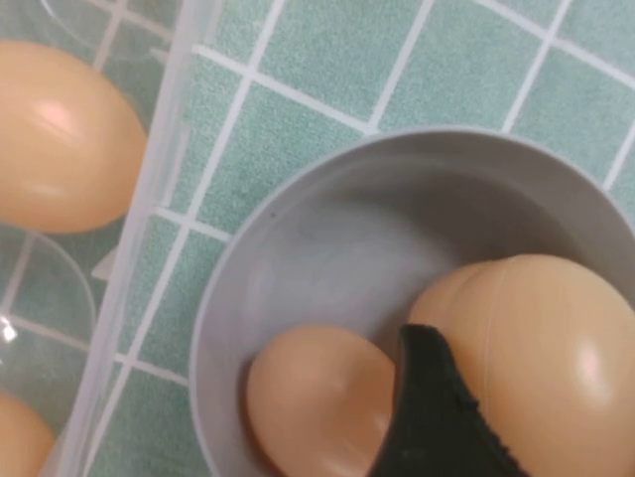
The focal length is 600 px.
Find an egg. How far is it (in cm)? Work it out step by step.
Position in the image: (71, 133)
Edge pixels: (72, 57), (72, 232)
Span in pixels = 232 − 57 = 175 px
Actual span ≈ 4.3 cm
Depth = focal length × actual span ÷ span in pixels = 600 × 4.3 ÷ 175 = 14.7 cm
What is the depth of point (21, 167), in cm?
13.9
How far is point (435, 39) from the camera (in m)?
0.182
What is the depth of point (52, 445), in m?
0.167
